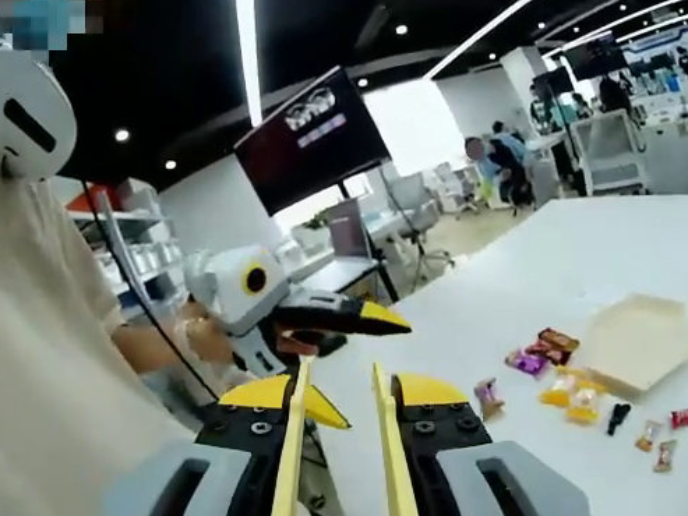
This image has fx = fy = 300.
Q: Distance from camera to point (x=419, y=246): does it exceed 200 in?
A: No.
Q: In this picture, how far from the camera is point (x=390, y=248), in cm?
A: 312 cm.
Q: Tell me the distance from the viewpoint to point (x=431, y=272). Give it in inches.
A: 113 in.
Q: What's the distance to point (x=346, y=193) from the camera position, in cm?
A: 111 cm.
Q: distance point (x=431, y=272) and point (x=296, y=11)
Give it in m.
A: 3.10 m.
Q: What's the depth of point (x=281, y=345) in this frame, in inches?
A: 12 in.
